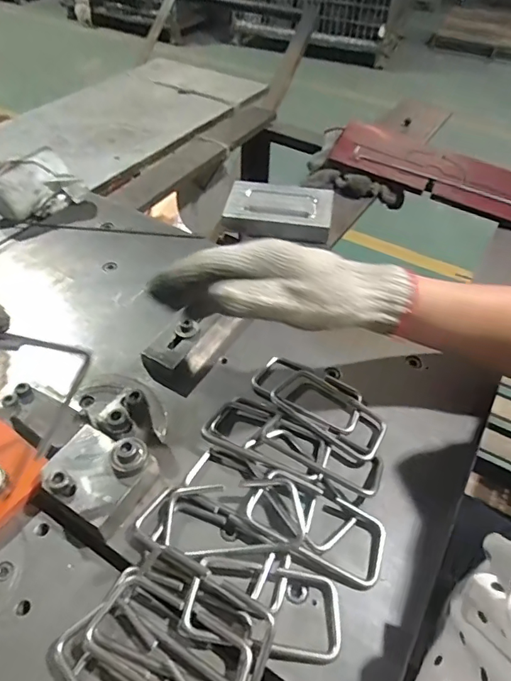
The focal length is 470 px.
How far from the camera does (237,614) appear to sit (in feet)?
1.077

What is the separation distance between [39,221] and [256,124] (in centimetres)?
47.9

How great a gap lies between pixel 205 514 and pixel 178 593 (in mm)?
58

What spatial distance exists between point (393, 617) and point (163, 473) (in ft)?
0.662

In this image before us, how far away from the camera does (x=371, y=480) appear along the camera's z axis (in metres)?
0.402

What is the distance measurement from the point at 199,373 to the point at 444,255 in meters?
0.541

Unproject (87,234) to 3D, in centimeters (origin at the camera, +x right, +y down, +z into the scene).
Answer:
(-22.5, -14.2, 62.4)

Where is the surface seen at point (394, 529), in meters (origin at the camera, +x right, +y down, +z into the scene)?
(0.109, 0.147, 0.372)

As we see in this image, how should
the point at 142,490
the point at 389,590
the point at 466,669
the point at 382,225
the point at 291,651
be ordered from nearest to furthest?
the point at 466,669
the point at 291,651
the point at 389,590
the point at 142,490
the point at 382,225

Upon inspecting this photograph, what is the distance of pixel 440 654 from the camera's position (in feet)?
1.017

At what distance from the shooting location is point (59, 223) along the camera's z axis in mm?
660

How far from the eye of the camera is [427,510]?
15.13 inches

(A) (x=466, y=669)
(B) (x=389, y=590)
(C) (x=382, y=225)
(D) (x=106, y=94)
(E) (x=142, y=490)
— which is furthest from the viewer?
(D) (x=106, y=94)

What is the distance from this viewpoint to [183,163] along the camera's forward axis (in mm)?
816

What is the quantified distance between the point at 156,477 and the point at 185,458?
28 mm

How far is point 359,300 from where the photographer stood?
1.092 feet

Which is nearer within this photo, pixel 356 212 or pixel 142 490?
pixel 142 490

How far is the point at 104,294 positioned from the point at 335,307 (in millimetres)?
327

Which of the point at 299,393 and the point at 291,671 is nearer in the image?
the point at 291,671

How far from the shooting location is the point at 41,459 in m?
0.387

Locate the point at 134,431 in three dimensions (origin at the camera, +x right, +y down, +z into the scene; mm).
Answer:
(-100, 75, 391)

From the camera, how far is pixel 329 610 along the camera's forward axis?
0.334 meters
